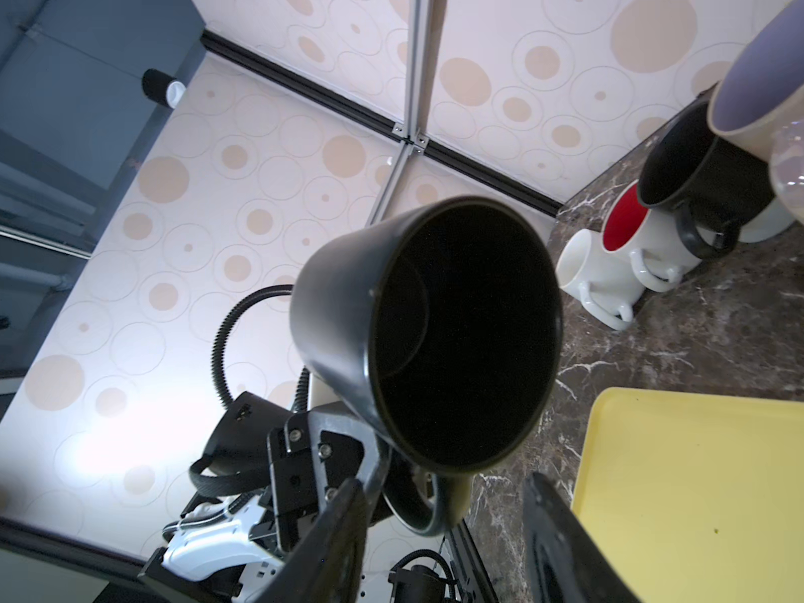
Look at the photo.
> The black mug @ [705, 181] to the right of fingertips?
yes
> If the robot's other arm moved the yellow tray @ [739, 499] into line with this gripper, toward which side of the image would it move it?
left
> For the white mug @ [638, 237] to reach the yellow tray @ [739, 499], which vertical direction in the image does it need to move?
down
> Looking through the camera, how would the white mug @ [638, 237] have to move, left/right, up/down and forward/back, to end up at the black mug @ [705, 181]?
right by 0.4cm; up by 2.7cm; back by 8.4cm
